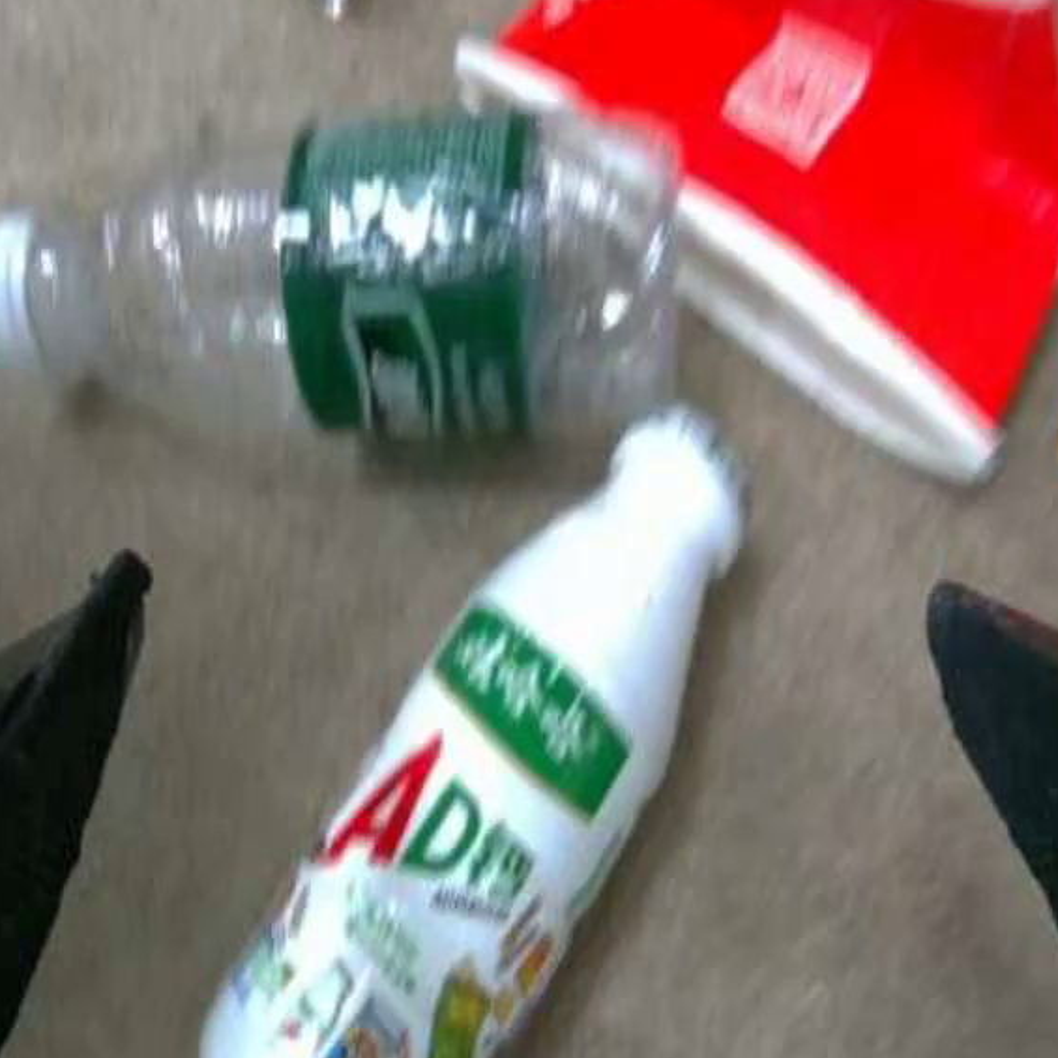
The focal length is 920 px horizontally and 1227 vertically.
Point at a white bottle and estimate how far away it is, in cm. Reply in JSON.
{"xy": [409, 944], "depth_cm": 17.1}
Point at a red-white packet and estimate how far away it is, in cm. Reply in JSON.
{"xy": [864, 105], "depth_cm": 22.1}
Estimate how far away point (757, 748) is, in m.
0.185
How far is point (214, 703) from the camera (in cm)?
20.2
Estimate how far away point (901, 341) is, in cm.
19.9
